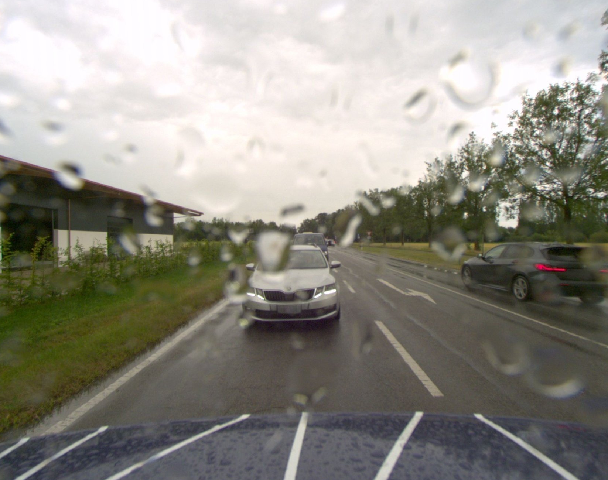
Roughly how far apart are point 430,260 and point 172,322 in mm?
22889

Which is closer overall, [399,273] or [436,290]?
[436,290]

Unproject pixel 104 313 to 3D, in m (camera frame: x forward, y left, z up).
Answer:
(9.60, 5.66, -2.11)

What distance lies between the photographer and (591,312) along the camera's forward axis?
590 centimetres

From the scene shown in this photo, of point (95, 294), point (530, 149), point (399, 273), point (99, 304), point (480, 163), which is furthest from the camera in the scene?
point (480, 163)

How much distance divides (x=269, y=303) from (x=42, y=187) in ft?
112

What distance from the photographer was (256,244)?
49.6 meters

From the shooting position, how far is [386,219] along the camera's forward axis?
210 feet

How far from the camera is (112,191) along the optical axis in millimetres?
32735

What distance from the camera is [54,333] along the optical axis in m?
7.60

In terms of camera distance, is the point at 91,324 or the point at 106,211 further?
the point at 106,211

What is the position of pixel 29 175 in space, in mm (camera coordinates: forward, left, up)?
(25706, 20753, 4861)

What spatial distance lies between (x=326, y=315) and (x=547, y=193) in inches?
1045

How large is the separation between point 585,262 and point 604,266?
0.96ft

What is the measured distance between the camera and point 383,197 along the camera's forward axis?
77.3m

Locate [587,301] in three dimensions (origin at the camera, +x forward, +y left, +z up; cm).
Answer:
(599, -511, -111)

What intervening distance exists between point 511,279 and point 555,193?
18.5 m

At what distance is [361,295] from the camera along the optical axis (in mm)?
9698

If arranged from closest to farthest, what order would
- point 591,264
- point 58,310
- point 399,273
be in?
1. point 591,264
2. point 58,310
3. point 399,273

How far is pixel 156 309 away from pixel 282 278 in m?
4.59

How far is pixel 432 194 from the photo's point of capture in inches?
1796

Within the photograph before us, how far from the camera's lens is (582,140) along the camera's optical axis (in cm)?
2049

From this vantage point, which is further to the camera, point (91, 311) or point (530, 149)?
point (530, 149)
